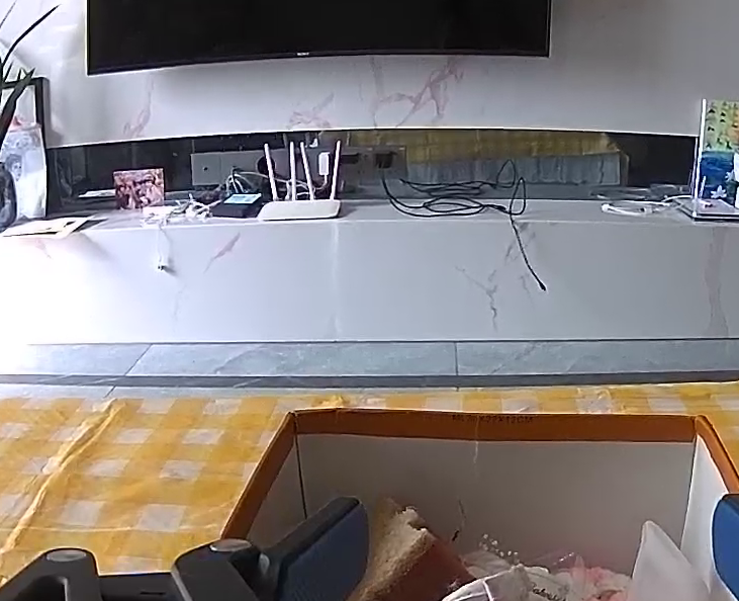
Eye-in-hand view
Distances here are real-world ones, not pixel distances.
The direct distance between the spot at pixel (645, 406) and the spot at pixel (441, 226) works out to 1.1m.
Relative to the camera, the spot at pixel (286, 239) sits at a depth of 1.7m.
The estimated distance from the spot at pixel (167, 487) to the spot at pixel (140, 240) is 1.4m.
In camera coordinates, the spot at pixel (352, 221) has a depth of 1.7m.
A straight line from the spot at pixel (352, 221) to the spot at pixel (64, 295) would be 0.8m long.
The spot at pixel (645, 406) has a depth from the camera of 0.6m.
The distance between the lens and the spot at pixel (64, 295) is 1.8m.
